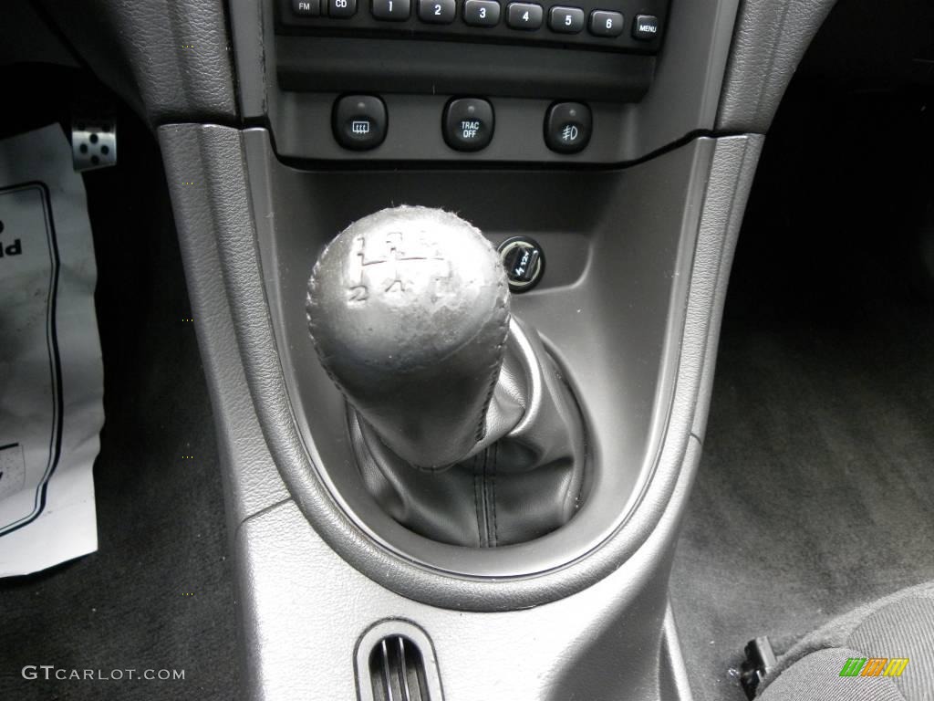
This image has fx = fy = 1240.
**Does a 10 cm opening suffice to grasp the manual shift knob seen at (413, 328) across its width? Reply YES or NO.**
YES.

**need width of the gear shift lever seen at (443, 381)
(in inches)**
2.4 in.

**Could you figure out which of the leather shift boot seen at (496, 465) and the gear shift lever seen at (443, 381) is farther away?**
The leather shift boot.

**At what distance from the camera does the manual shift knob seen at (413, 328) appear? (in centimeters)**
34.9 cm.

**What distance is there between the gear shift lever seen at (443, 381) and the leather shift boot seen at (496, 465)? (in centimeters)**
13.8 cm.

